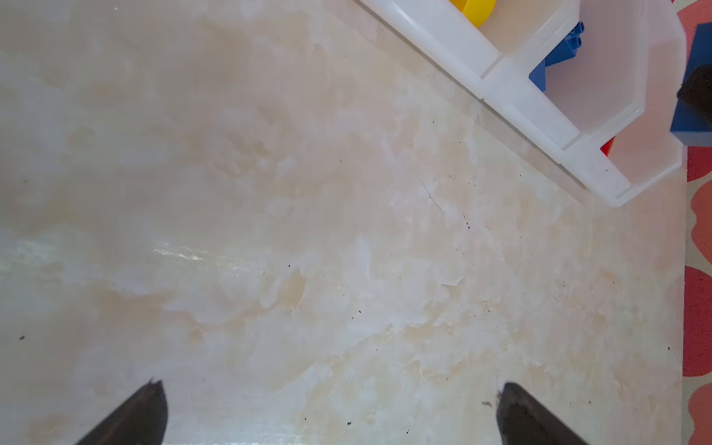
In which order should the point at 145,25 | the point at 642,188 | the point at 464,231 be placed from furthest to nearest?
the point at 642,188 → the point at 464,231 → the point at 145,25

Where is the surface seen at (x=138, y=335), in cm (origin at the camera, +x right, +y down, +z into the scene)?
(-9.7, 4.6, 14.7)

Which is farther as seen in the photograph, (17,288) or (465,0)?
(465,0)

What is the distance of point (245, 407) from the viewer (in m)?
0.177

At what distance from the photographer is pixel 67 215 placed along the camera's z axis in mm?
131

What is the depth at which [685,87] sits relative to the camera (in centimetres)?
16.6

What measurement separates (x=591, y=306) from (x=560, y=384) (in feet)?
0.329

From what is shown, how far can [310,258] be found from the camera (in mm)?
200

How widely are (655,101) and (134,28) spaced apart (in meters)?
0.486

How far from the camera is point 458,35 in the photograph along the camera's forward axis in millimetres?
217

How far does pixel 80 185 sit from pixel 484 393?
1.010 ft

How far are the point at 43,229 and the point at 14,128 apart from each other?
38 millimetres

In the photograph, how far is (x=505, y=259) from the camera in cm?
31.9

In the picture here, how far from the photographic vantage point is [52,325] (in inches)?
5.09

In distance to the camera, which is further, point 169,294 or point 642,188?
point 642,188

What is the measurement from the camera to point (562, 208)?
0.384 metres

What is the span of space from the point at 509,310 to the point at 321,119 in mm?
235

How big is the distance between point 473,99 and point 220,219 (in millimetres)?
231

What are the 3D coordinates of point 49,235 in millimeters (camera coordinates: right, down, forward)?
(-122, 5, 128)

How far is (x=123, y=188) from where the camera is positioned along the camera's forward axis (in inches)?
5.63

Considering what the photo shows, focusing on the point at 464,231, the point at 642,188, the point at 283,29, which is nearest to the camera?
the point at 283,29

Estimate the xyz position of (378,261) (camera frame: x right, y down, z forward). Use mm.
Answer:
(13, 23, 230)

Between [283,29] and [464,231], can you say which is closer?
[283,29]
